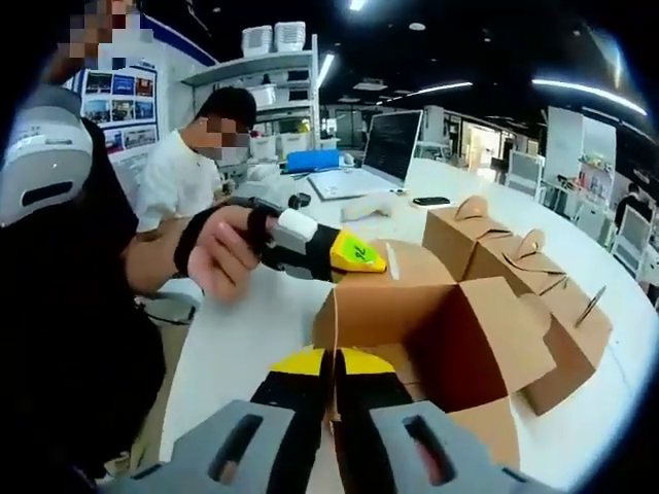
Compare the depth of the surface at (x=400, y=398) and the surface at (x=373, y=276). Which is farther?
the surface at (x=373, y=276)

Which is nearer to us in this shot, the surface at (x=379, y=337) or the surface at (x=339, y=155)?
the surface at (x=379, y=337)

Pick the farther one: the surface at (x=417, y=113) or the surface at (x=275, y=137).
the surface at (x=275, y=137)

